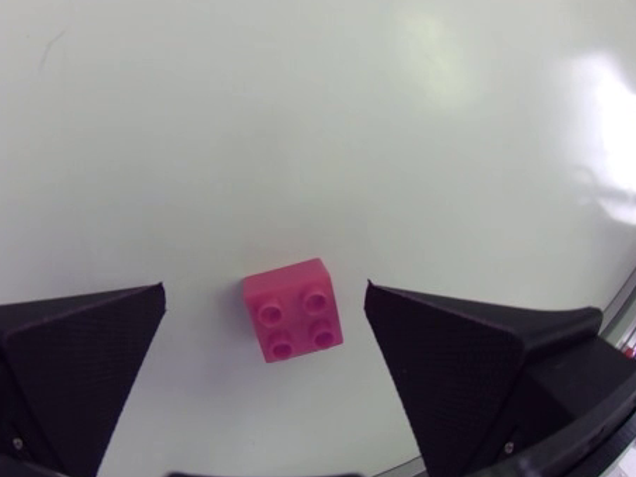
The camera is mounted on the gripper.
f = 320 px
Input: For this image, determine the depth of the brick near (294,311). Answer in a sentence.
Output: Its depth is about 113 millimeters.
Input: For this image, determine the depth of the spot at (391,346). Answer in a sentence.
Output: Its depth is about 94 millimeters.
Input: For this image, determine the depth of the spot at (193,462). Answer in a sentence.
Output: Its depth is about 151 millimeters.
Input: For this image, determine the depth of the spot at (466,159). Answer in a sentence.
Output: Its depth is about 134 millimeters.
